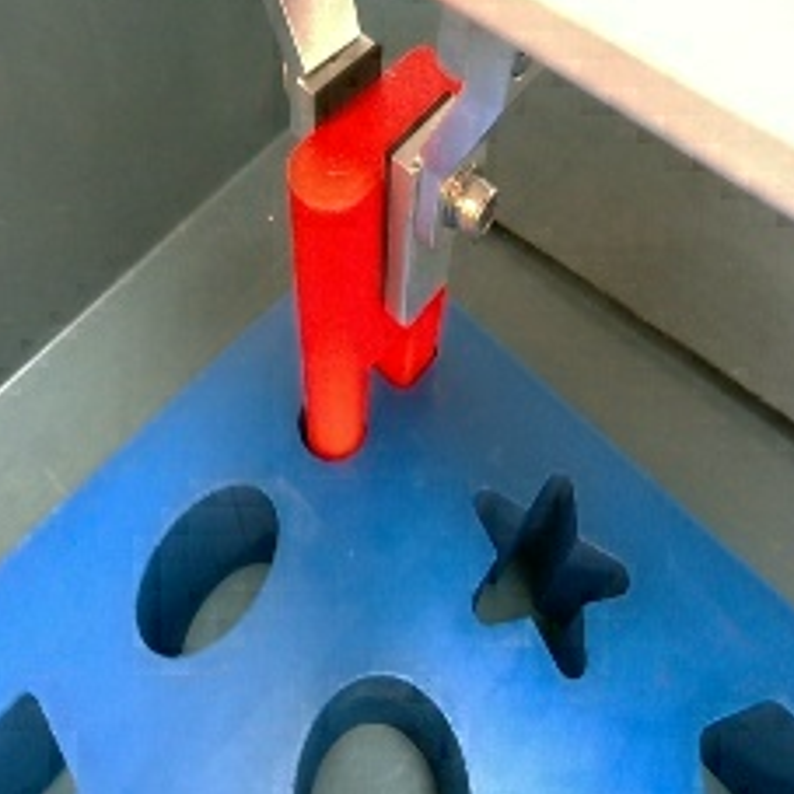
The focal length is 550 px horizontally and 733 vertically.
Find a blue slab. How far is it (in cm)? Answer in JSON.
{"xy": [365, 606], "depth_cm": 15.0}
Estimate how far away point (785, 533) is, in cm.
21.2
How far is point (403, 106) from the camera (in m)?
0.13
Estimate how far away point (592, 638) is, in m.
0.15
